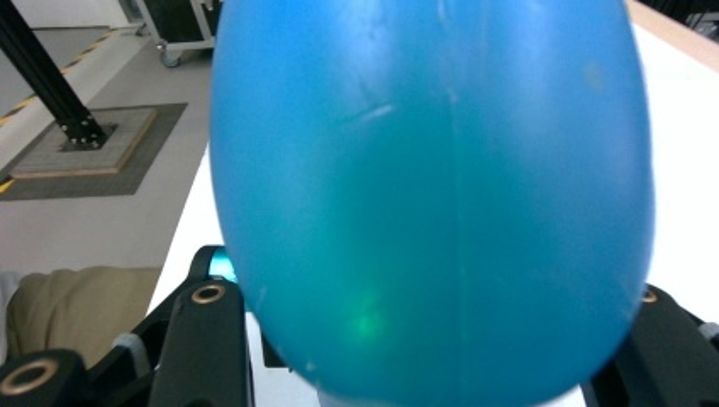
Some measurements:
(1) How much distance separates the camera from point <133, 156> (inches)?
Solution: Maybe 45.4 in.
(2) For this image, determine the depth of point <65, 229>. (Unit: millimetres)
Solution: That's 938 mm.
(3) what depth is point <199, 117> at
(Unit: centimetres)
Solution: Estimated at 128.9 cm.
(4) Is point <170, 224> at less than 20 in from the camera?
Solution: no
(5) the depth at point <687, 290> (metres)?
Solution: Maybe 0.207 m.
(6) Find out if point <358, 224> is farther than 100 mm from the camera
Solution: no
